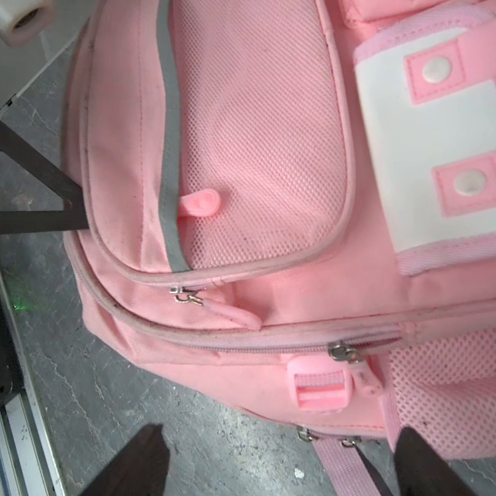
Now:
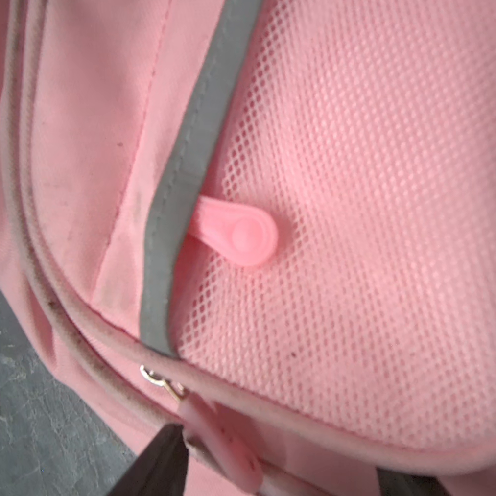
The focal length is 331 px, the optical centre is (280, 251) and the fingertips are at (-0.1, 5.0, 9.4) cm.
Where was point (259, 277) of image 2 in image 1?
[219, 219]
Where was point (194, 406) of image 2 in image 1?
[212, 302]
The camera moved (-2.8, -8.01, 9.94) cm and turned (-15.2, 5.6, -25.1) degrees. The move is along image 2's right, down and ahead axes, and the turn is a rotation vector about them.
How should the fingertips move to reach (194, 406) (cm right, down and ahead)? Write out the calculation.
Same point in image 1: (212, 302)
Lens distortion: small
Without the rotation = (212, 302) rotated by (15.2, -5.6, 25.1) degrees = (181, 174)
Shift in y = 174 - 406 = -232 px
Pixels from centre = 174 - 251 = -77 px
Depth = (focal length * move down - pixels from centre * move ahead) / shift = (331 * (-8.01) - (-77) * 9.94) / (-232) = (-2651.31 - (-765.38)) / (-232) = -1885.93 / (-232) = 8.1 cm
Right of the camera ≈ -2.1 cm
Down from the camera ≈ 3.5 cm
From the fingertips = (right, down, depth) - fingertips = (-2.1, 3.5, 8.1) - (-0.1, 5.0, 9.4) = (-2.0, -1.5, -1.3) cm
Between the fingers? no
